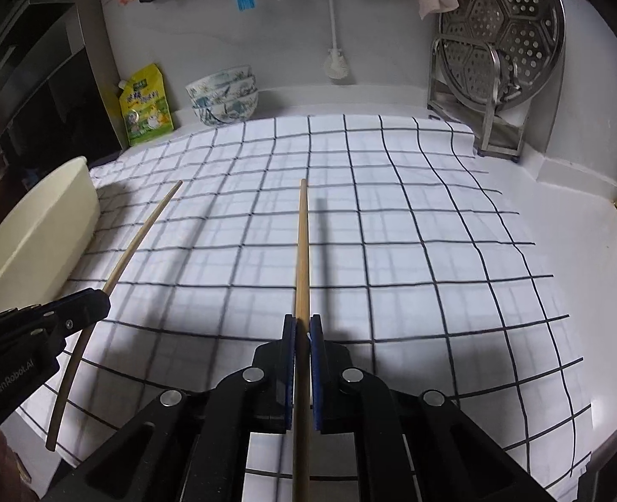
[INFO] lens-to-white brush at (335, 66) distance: 16 inches
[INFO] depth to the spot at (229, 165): 12 inches
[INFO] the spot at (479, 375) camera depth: 5 inches
